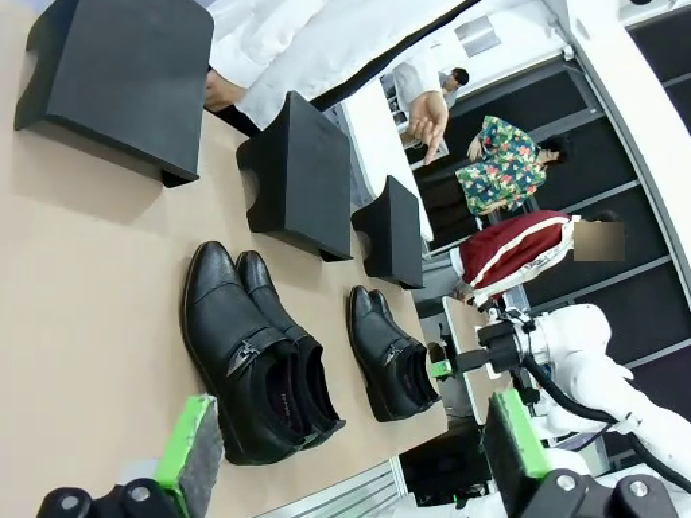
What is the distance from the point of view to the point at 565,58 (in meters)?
4.953

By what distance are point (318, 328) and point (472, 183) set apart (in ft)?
8.707

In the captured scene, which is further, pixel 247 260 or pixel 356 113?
pixel 356 113

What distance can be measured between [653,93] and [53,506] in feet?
17.771

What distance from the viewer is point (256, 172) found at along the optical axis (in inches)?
29.97

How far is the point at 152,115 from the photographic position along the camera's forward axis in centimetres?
49.1

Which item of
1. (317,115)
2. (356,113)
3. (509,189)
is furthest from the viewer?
(509,189)

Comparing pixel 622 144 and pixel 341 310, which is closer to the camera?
pixel 341 310

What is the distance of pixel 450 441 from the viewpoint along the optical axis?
214.2 cm

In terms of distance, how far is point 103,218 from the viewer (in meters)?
0.478

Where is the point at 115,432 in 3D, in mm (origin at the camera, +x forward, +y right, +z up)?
(395, -212, -158)

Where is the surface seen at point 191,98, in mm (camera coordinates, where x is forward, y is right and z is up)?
(554, -187, 195)

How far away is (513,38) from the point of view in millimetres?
4954

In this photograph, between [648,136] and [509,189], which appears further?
[648,136]

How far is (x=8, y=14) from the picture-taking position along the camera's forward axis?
1.352 feet

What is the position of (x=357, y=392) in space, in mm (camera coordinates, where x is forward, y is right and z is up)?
(845, 21, -237)

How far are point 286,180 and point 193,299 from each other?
263 millimetres

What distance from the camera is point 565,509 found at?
0.094 m

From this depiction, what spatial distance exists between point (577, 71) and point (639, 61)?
2.614 feet

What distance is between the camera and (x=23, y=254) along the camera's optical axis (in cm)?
37.3

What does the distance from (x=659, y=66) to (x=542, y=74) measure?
55.18 inches

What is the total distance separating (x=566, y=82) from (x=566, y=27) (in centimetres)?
64.4

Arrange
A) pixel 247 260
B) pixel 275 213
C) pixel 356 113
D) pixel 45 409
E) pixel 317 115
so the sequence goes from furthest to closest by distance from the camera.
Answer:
pixel 356 113
pixel 317 115
pixel 275 213
pixel 247 260
pixel 45 409
